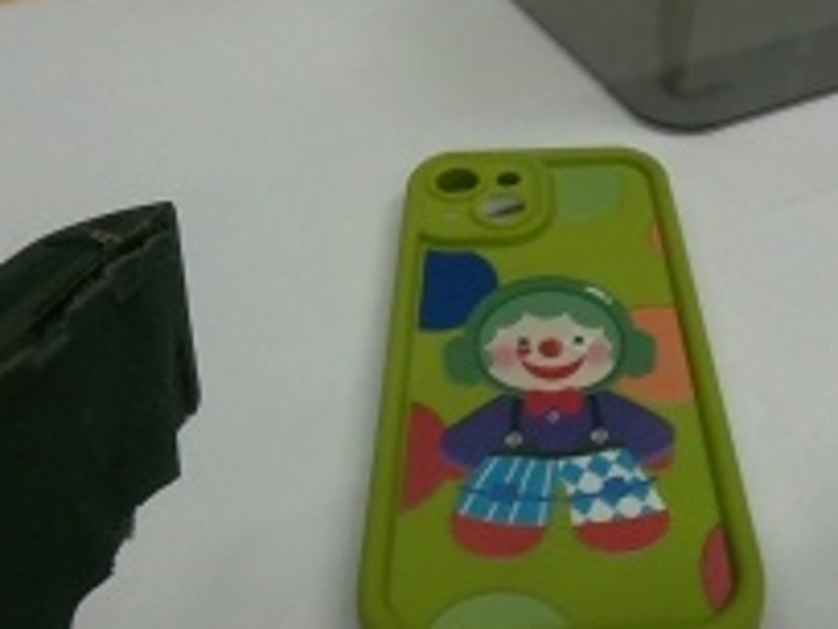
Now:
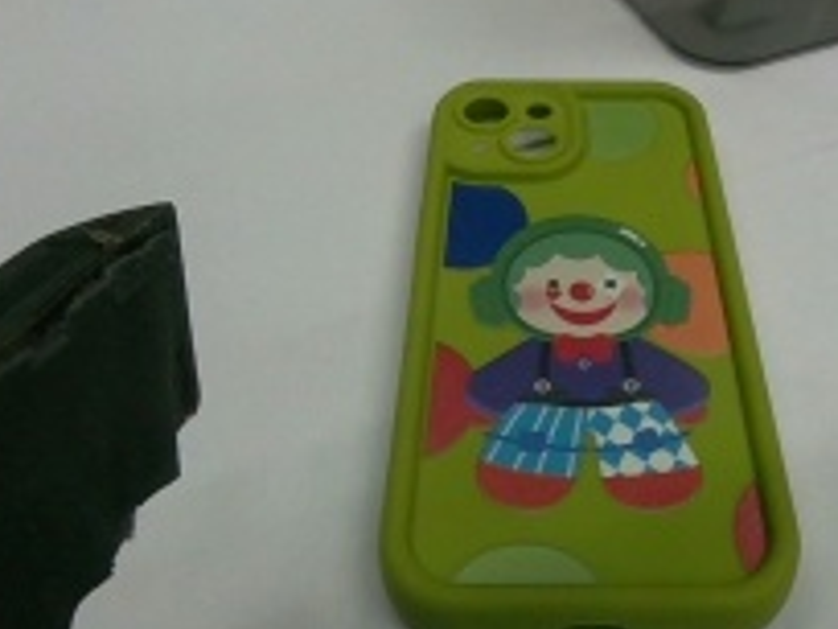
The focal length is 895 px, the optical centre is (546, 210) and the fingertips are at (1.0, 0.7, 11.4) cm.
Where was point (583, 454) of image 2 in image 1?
[554, 503]
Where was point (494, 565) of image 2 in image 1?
[469, 613]
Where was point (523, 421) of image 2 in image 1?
[495, 474]
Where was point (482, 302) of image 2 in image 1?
[455, 362]
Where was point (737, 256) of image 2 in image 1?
[700, 309]
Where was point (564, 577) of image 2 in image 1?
[537, 623]
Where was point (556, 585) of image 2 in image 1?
out of view
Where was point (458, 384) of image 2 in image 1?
[432, 441]
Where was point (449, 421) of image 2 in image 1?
[424, 477]
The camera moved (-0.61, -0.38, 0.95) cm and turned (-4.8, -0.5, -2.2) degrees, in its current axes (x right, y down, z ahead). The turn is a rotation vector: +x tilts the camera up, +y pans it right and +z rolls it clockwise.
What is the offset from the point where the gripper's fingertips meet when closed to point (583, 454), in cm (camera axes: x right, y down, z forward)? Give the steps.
In image 1: (554, 503)
Lens distortion: small
Corrected for the turn = (554, 503) rotated by (4.8, 0.5, 2.2) degrees = (552, 422)
Shift in y = 422 - 454 = -32 px
Pixels from centre = 422 - 210 = 212 px
Depth = (focal length * move down - pixels from centre * move ahead) / shift = (895 * (-0.38) - 212 * 0.95) / (-32) = (-340.1 - 201.4) / (-32) = -541.5 / (-32) = 16.9 cm
Right of the camera = (x - centre x) * depth / focal length = (583 - 546) * 16.9 / 895 = 0.7 cm
Down from the camera = (y - centre y) * depth / focal length = (454 - 210) * 16.9 / 895 = 4.6 cm
Offset = (right, down, depth) - fingertips = (0.7, 4.6, 16.9) - (1.0, 0.7, 11.4) = (-0.3, 3.9, 5.5) cm
Between the fingers? no
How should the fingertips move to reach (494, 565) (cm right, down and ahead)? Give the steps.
In image 1: (469, 613)
Lens distortion: small
Corrected for the turn = (469, 613) rotated by (4.8, 0.5, 2.2) degrees = (466, 523)
Shift in y = 523 - 565 = -42 px
Pixels from centre = 523 - 210 = 313 px
Depth = (focal length * move down - pixels from centre * move ahead) / shift = (895 * (-0.38) - 313 * 0.95) / (-42) = (-340.1 - 297.35) / (-42) = -637.45 / (-42) = 15.2 cm
Right of the camera = (x - centre x) * depth / focal length = (494 - 546) * 15.2 / 895 = -0.9 cm
Down from the camera = (y - centre y) * depth / focal length = (565 - 210) * 15.2 / 895 = 6.0 cm
Offset = (right, down, depth) - fingertips = (-0.9, 6.0, 15.2) - (1.0, 0.7, 11.4) = (-1.9, 5.3, 3.8) cm
Between the fingers? no
